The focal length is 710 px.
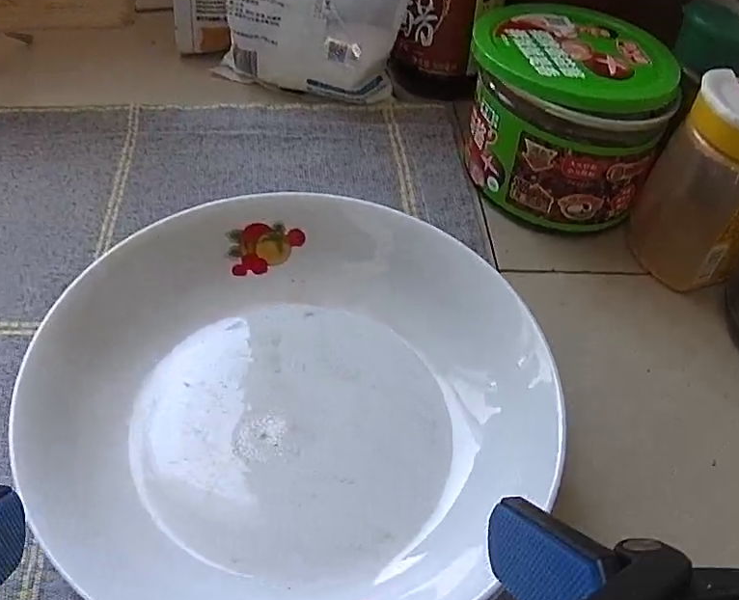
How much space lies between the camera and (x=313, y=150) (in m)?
0.370

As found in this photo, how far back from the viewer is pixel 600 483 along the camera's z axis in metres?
0.262

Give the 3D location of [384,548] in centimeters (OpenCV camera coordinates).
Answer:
(0.6, 7.9, 22.1)

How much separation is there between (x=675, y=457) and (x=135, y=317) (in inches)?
8.75

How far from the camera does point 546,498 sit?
0.616ft

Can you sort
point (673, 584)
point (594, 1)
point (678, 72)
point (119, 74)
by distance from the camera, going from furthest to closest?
point (119, 74)
point (594, 1)
point (678, 72)
point (673, 584)

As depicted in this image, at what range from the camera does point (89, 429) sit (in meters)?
0.229

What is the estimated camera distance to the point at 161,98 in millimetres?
395

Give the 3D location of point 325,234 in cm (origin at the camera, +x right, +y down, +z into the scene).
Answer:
(-1.7, -2.5, 28.0)

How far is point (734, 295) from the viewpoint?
1.030 ft

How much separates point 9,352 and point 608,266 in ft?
0.911

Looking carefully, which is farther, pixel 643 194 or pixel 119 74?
pixel 119 74

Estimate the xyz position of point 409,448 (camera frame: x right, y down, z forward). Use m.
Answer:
(0.014, 0.051, 0.244)

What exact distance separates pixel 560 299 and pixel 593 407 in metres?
0.057

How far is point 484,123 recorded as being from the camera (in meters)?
0.333

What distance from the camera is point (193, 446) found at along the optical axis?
9.41 inches

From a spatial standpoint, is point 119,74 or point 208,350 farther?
point 119,74

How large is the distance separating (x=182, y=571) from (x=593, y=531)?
14.8cm

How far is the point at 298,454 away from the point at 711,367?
0.194 m

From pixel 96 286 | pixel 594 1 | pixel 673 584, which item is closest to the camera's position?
pixel 673 584

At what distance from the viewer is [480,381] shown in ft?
0.824

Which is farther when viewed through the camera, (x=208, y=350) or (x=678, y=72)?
(x=678, y=72)

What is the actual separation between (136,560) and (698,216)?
271 mm
